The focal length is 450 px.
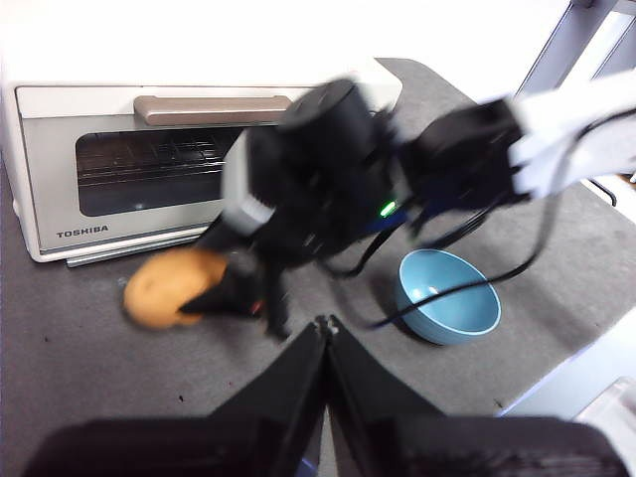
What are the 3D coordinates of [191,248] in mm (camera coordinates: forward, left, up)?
(449, 133, -10)

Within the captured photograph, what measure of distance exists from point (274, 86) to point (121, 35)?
130 mm

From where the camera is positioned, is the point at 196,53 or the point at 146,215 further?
the point at 146,215

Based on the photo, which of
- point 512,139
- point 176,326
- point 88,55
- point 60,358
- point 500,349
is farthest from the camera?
point 500,349

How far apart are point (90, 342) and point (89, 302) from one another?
4.3cm

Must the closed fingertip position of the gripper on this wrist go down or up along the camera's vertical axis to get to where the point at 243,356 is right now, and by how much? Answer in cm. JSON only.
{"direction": "down", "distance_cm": 8.1}

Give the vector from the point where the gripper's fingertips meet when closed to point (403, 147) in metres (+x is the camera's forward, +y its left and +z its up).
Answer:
(0.196, -0.054, 0.094)

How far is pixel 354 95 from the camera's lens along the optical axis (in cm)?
27.2

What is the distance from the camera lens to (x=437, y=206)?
0.334m

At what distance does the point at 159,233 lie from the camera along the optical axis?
458mm

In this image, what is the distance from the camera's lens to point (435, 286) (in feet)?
1.811

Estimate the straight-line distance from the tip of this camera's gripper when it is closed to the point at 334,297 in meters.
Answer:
0.396

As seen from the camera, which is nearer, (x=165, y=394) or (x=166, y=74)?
(x=166, y=74)

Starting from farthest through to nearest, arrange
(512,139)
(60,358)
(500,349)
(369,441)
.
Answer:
(500,349)
(60,358)
(512,139)
(369,441)

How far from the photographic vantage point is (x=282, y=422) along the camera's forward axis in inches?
2.90

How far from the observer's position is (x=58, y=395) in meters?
0.354

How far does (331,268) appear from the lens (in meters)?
0.548

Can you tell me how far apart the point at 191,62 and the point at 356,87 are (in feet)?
0.570

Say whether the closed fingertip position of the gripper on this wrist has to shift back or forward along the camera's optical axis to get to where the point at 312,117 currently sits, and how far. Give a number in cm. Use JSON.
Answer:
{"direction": "forward", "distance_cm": 14.5}

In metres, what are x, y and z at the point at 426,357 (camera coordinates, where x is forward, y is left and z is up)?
(0.496, -0.111, -0.130)

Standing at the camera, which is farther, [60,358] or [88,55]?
[60,358]

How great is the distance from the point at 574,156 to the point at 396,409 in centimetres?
29.8

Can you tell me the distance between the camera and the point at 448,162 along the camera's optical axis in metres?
0.305

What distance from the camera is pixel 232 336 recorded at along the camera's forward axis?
0.438 m

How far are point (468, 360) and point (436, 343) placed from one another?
0.131ft

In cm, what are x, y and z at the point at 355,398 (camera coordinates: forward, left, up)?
(8.4, -0.5, -3.0)

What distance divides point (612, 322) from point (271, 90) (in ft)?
1.890
